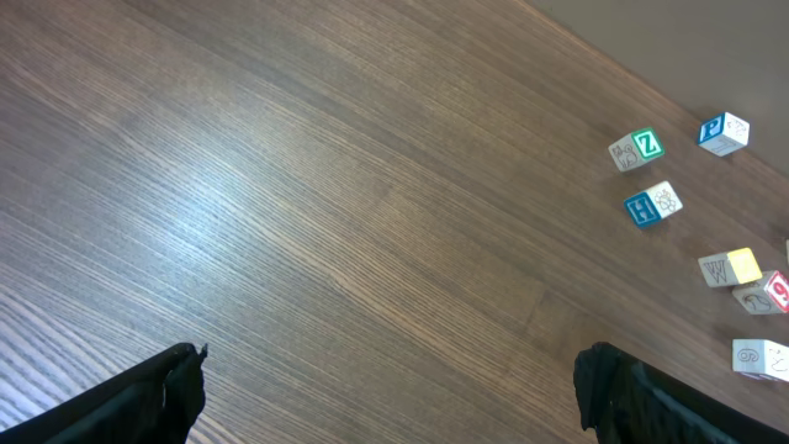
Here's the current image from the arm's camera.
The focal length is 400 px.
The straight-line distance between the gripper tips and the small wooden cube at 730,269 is 0.416 metres.
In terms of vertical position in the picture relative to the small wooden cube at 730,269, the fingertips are further down.
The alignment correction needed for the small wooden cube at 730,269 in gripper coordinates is 0.312 metres right and 0.129 metres down.
